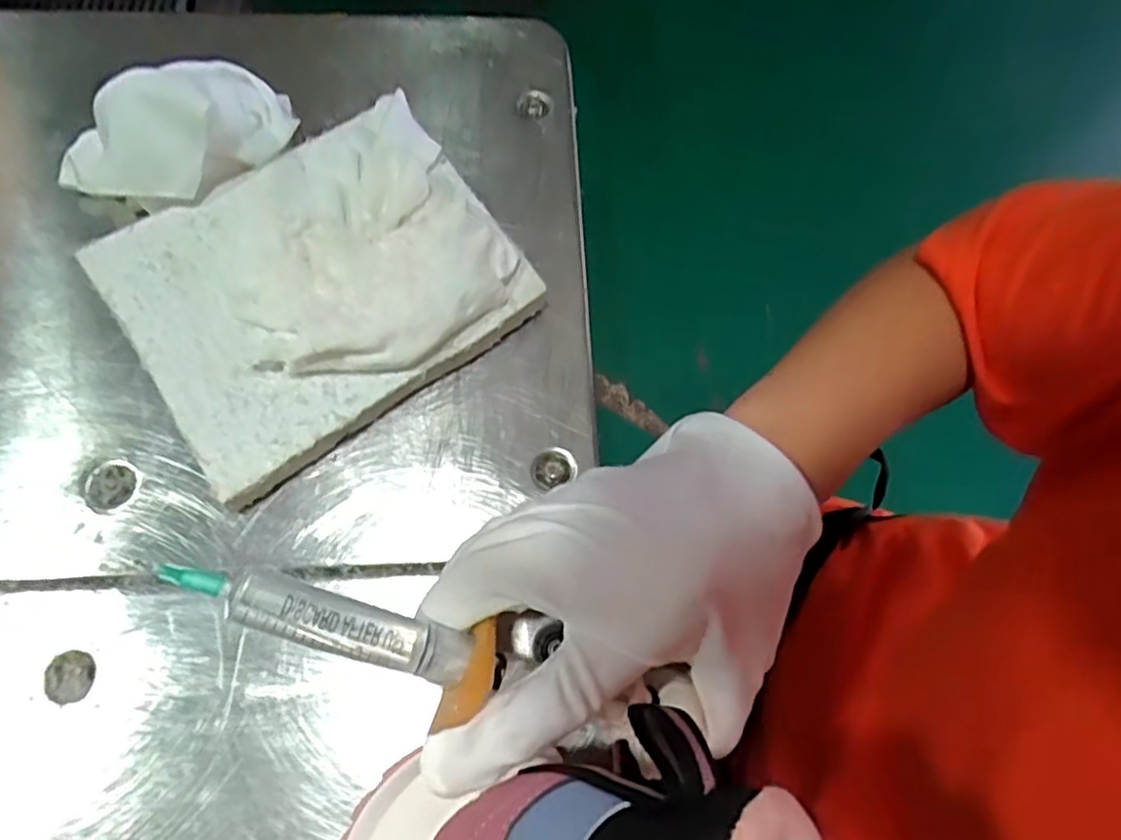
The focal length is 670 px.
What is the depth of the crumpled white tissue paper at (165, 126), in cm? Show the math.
Edges: (63, 154), (299, 121)
True size: about 10.3 cm
Apparent size = sqrt((299 - 63)^2 + (154 - 121)^2) = 238 px
Depth = focal length * true size / apparent size = 670 * 10.3 / 238 = 29.0 cm
